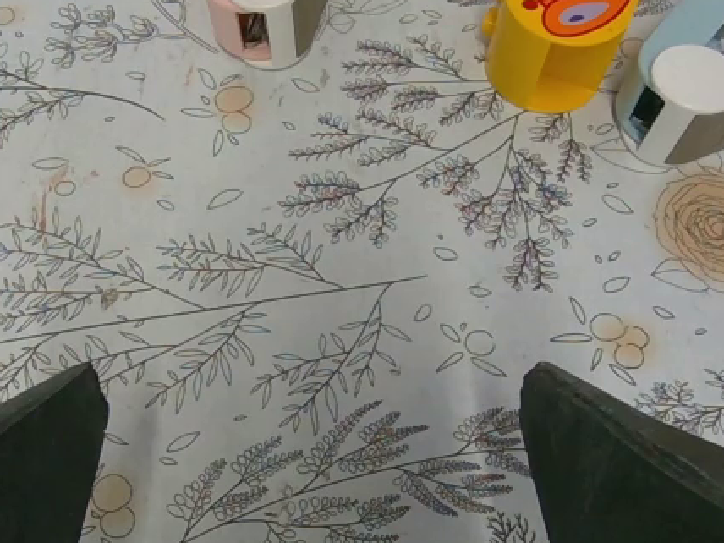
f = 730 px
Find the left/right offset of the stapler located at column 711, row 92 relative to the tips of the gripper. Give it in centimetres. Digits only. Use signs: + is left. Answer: -11.5
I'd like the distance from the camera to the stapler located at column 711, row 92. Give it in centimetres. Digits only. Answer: 20.8
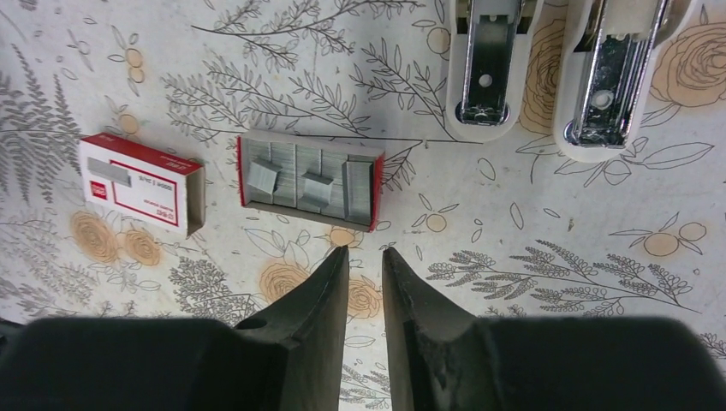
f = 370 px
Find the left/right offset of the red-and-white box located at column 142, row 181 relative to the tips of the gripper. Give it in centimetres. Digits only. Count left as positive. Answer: +11.7
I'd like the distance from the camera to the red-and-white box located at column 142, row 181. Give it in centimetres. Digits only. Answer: 19.3
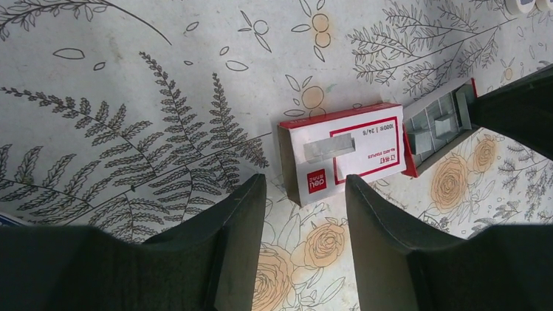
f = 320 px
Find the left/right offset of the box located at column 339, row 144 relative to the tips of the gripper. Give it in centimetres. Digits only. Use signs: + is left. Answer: -1.5
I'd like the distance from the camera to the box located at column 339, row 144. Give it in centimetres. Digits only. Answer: 15.3
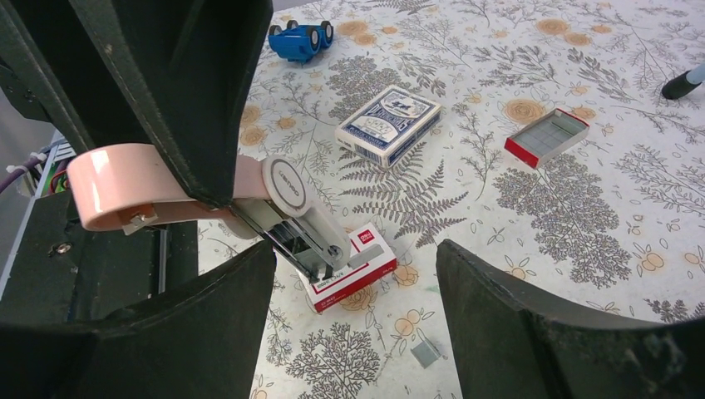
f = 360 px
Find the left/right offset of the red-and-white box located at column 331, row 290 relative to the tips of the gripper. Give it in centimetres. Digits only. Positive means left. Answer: +1.6
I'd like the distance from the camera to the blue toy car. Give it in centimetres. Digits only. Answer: 42.5
